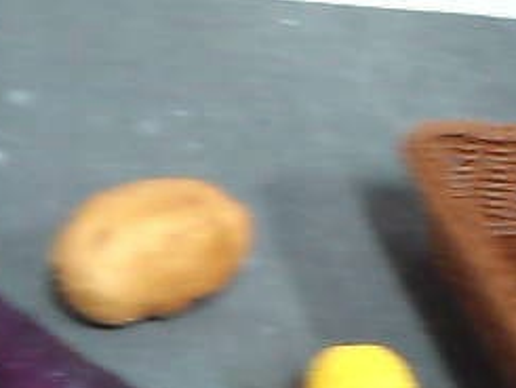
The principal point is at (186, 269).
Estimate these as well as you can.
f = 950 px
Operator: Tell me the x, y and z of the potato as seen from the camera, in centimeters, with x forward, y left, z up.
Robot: [40.6, 1.8, 0.9]
